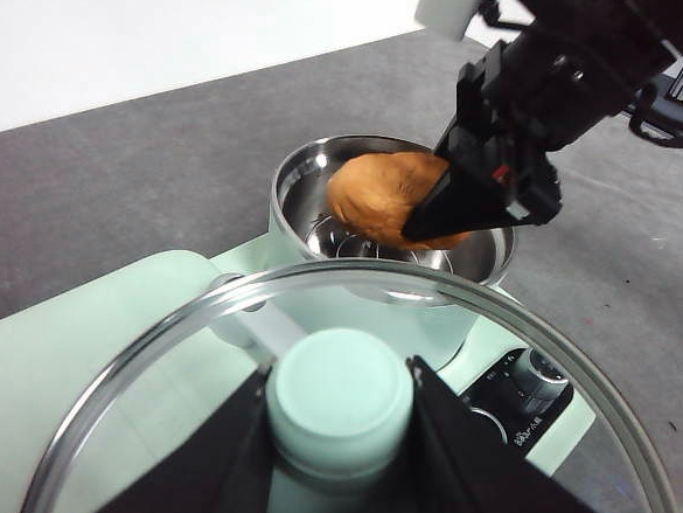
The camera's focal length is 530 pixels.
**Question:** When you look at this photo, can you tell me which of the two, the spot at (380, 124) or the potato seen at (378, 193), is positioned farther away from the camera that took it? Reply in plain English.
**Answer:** I think the spot at (380, 124).

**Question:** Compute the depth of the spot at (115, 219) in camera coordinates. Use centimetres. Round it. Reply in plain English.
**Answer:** I'd say 48 centimeters.

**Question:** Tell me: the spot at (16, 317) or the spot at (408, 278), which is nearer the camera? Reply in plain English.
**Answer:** The spot at (408, 278), by the look of it.

